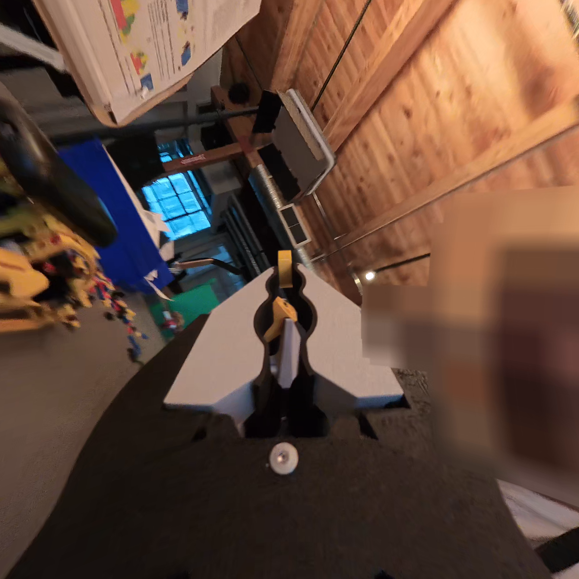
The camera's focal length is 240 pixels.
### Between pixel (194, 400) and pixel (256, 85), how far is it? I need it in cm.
550.3

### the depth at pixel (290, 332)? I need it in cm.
18.3

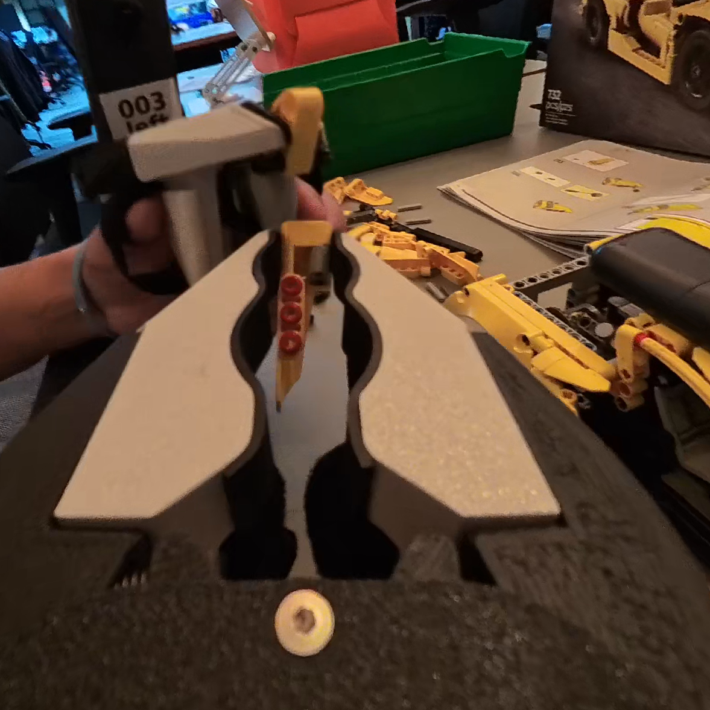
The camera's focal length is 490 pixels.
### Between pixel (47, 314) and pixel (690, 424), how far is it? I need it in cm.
36.1

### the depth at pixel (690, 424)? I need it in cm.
21.5

